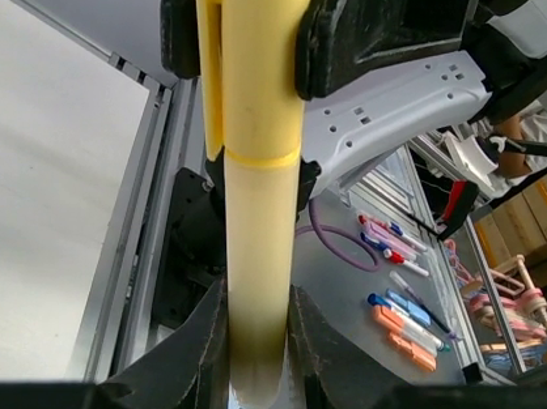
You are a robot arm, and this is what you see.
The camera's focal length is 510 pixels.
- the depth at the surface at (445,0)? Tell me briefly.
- Around 13.6 centimeters.
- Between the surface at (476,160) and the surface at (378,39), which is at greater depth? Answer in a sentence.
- The surface at (476,160) sits farther back.
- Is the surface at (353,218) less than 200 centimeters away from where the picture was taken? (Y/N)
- Y
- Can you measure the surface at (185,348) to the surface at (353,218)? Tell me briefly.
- Roughly 70.7 centimeters.
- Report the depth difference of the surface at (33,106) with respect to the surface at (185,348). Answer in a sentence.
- The surface at (33,106) is farther by 37.9 centimeters.
